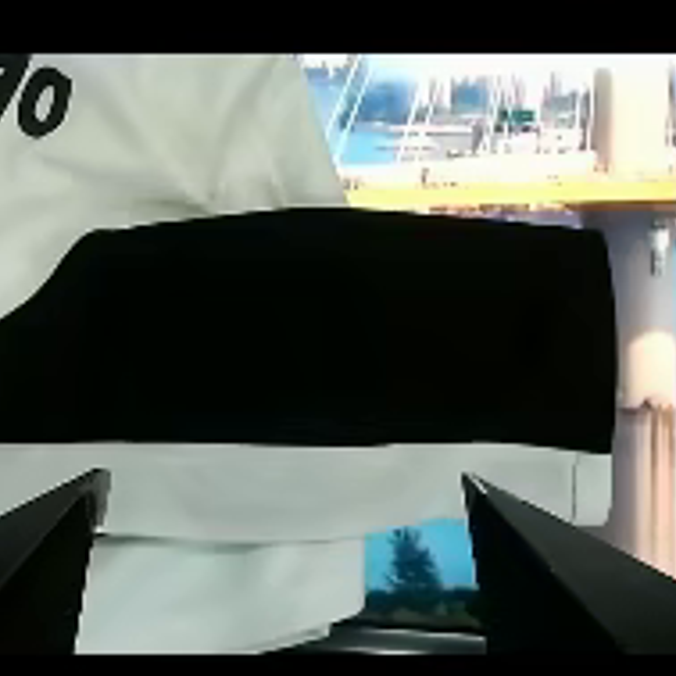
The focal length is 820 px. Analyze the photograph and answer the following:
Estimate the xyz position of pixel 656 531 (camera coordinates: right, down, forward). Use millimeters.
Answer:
(166, 101, 437)

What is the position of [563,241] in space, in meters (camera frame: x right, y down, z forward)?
(0.106, -0.045, 0.401)

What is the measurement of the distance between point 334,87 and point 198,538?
0.274 metres

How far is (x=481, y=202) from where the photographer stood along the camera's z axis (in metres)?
0.484

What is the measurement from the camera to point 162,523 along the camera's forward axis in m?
0.380

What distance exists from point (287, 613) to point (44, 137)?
0.270 meters

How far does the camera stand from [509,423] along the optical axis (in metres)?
0.391

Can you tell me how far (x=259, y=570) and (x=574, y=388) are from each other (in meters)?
0.172

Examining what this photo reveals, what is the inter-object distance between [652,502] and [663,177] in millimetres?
179

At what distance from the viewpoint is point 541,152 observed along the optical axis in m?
0.484

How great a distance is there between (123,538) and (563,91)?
343mm

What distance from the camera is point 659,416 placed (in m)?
0.449

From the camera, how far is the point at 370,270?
0.392 meters

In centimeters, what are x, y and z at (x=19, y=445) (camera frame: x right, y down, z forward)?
(-15.3, 5.2, 38.4)

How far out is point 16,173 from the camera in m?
0.421

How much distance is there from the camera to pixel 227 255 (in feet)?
1.293

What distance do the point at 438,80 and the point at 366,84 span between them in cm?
4.1

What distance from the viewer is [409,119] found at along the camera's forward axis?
49.1cm
